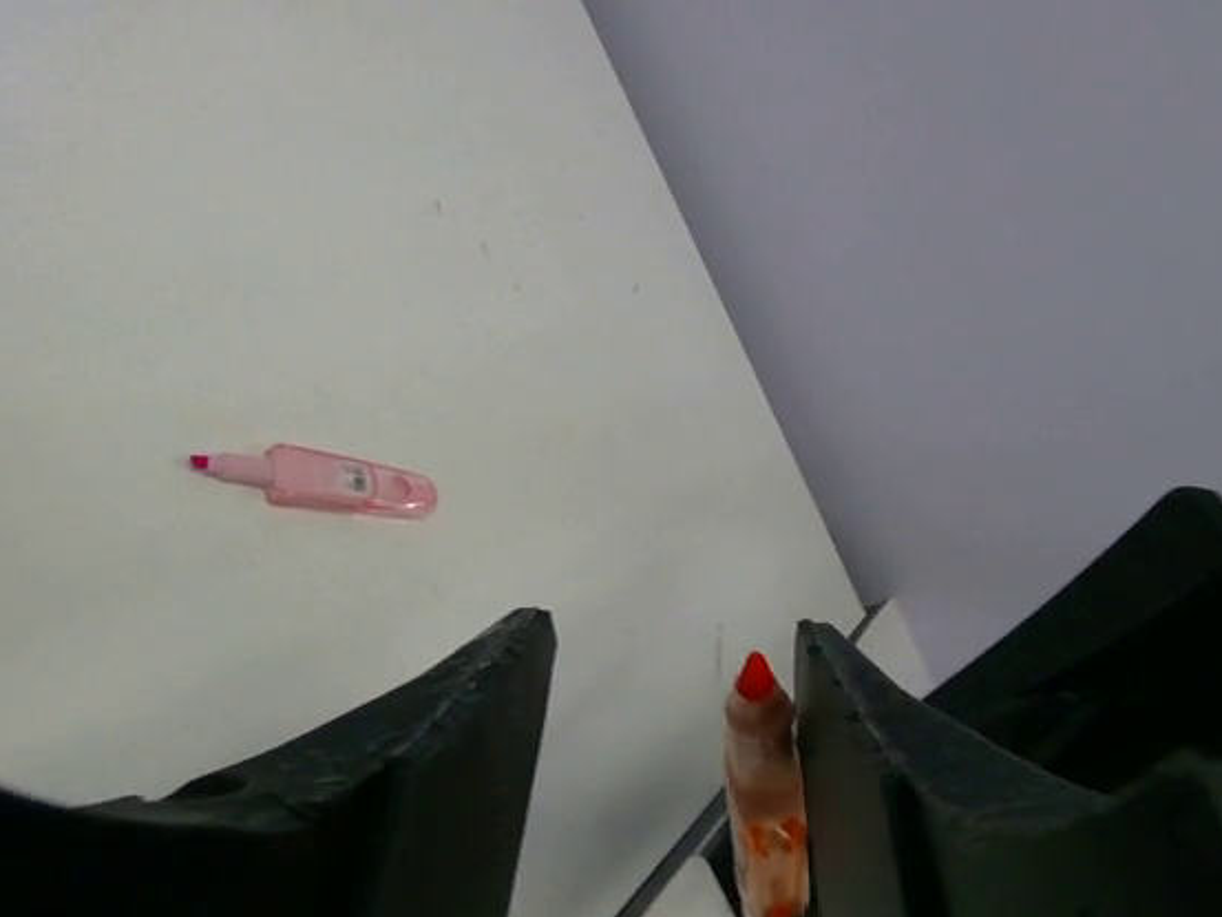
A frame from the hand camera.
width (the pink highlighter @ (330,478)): 27mm.
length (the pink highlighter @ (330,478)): 114mm.
